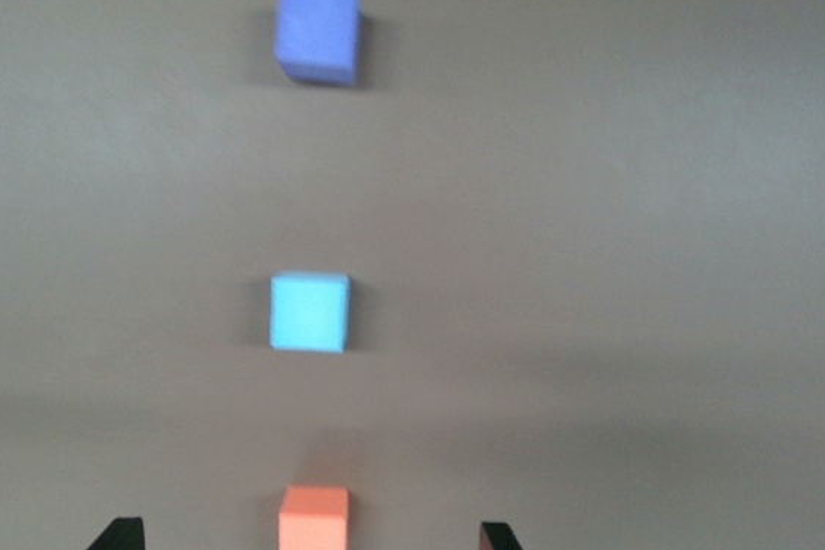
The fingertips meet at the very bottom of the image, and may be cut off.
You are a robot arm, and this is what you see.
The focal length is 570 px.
### Is the small light sky-blue matte cube located at (308, 300) less than 0.2 metres away from the gripper tips or not?
No.

### to point at the blue block located at (317, 12) how must the gripper move in left right and up down
In m, please. Just the number. Positive means right and down.
-0.016, -0.270

### Measured only along the gripper's pointing direction, how far away from the fingertips is the blue block located at (317, 12) in m? Just the number.
0.313

